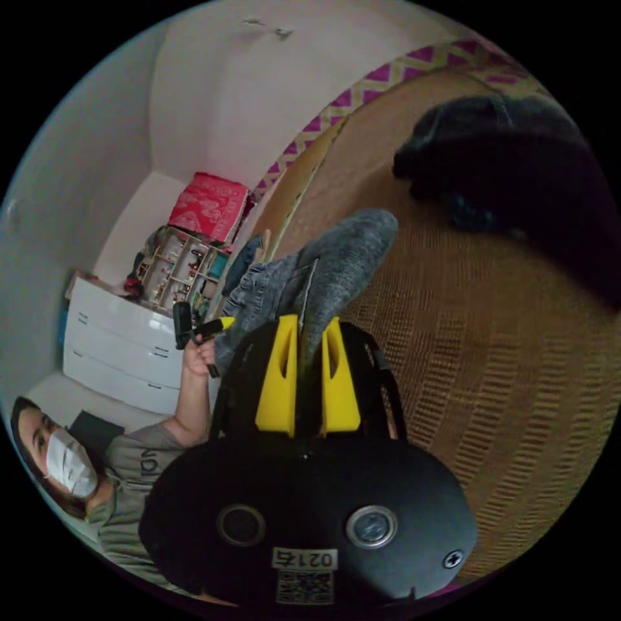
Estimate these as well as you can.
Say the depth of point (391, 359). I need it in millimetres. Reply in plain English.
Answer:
The camera is separated from point (391, 359) by 199 millimetres.
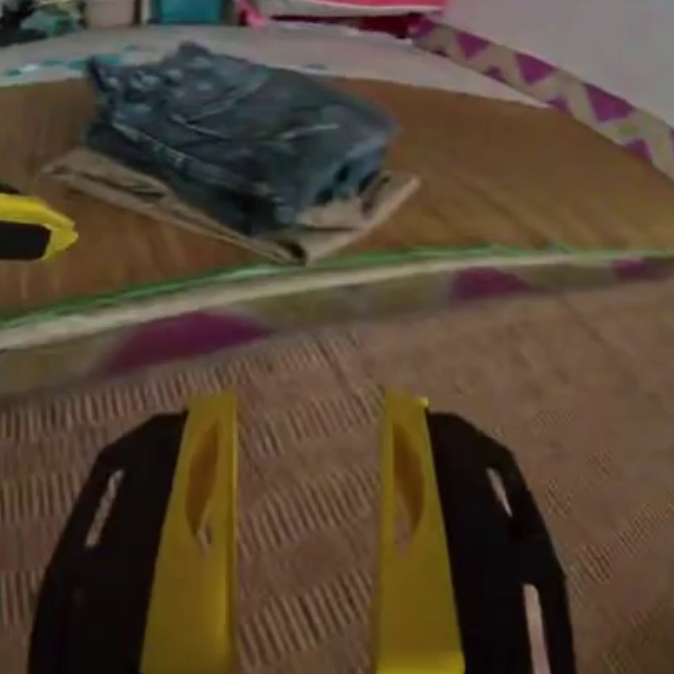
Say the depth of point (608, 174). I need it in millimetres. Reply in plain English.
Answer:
The camera is separated from point (608, 174) by 1184 millimetres.
